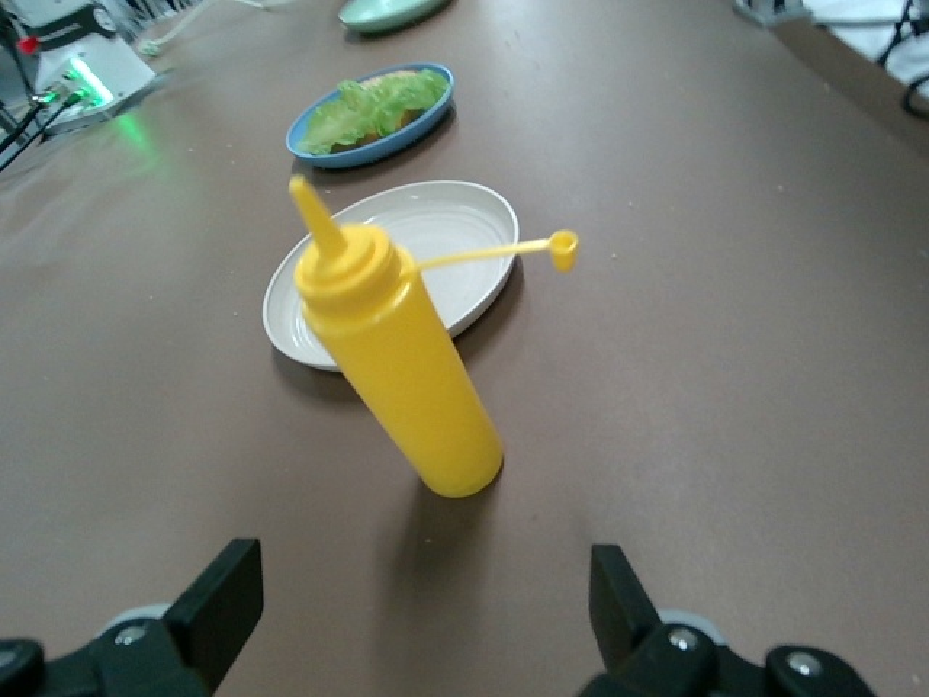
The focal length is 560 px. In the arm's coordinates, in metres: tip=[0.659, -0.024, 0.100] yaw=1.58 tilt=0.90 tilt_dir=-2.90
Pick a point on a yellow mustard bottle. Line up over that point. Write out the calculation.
Yellow mustard bottle: pixel (369, 308)
Going straight down, the gripper lands at: (511, 648)
Offset right in the image ~ -0.013 m
Offset up in the image ~ 0.076 m
Image right, in the arm's axes = (cos(yaw), sin(yaw)) = (cos(1.58), sin(1.58)) = (-0.009, 1.000)
Image up, in the arm's axes = (-sin(yaw), cos(yaw)) = (-1.000, -0.009)
Move = offset right * image right + offset up * image up = -0.013 * (-0.009, 1.000) + 0.076 * (-1.000, -0.009) = (-0.076, -0.014) m
Goal = tip + move = (0.659, -0.024) + (-0.076, -0.014) = (0.583, -0.038) m
Length of the move = sqrt((-0.076)**2 + (-0.014)**2) = 0.077 m
Lined up already (within 0.02 m)? 0.077 >= 0.02, so no
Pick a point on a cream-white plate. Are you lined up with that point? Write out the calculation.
Cream-white plate: pixel (437, 218)
Going straight down, the gripper lands at: (511, 648)
Offset right in the image ~ -0.037 m
Offset up in the image ~ 0.319 m
Image right, in the arm's axes = (cos(yaw), sin(yaw)) = (cos(1.58), sin(1.58)) = (-0.009, 1.000)
Image up, in the arm's axes = (-sin(yaw), cos(yaw)) = (-1.000, -0.009)
Move = offset right * image right + offset up * image up = -0.037 * (-0.009, 1.000) + 0.319 * (-1.000, -0.009) = (-0.319, -0.040) m
Goal = tip + move = (0.659, -0.024) + (-0.319, -0.040) = (0.340, -0.064) m
Length of the move = sqrt((-0.319)**2 + (-0.040)**2) = 0.321 m
Lined up (within 0.02 m)? 0.321 >= 0.02, so no
